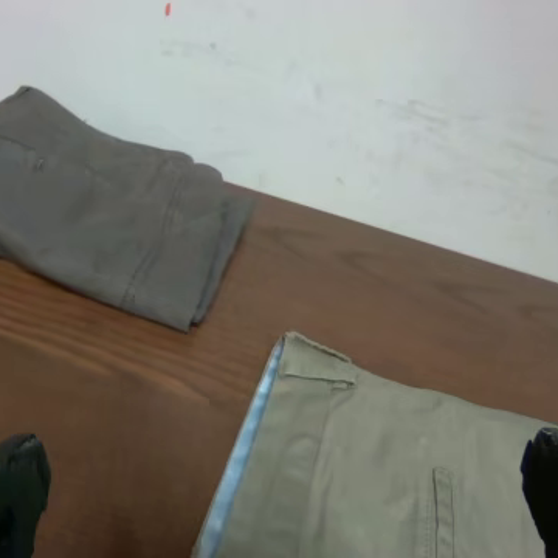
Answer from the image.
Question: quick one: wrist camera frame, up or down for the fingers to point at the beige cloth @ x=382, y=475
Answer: Down.

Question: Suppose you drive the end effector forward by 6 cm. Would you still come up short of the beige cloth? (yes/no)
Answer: Yes.

